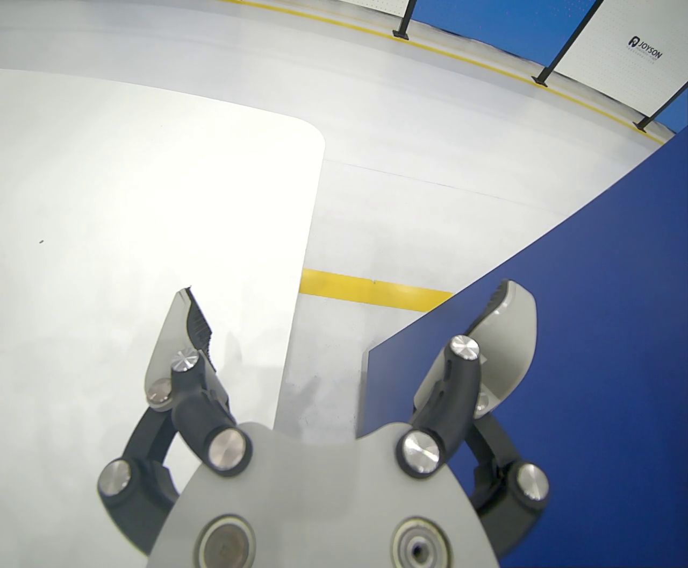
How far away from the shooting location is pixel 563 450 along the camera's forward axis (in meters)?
0.163

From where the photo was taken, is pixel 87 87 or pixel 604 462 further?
pixel 87 87

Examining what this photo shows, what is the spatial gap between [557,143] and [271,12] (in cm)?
240.9

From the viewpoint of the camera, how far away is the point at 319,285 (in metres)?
0.950

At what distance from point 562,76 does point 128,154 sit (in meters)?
3.560

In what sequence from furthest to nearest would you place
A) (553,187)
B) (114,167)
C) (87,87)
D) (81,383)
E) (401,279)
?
(553,187), (401,279), (87,87), (114,167), (81,383)

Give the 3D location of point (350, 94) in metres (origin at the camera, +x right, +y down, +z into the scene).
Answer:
(0.053, -1.110, 1.523)

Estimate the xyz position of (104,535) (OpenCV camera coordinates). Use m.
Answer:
(-0.145, 0.158, 0.135)

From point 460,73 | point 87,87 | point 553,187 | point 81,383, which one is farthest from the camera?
point 460,73

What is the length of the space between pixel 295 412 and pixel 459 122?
1.854 metres

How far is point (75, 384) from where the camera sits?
169 mm

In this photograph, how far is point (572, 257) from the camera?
21.1 cm

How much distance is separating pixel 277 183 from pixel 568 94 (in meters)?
3.545

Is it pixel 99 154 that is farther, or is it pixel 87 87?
pixel 87 87

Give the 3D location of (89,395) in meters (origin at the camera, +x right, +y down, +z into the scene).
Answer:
(-0.177, 0.082, 0.168)

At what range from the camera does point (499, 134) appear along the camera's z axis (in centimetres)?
164.4

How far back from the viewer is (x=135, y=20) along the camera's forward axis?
1.535 metres

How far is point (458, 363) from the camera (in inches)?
3.07

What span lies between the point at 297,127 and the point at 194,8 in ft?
8.179

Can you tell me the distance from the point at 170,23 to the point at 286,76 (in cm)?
98.3

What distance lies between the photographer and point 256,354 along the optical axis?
8.04 inches

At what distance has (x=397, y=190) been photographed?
1.223m

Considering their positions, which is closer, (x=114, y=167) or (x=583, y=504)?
(x=583, y=504)
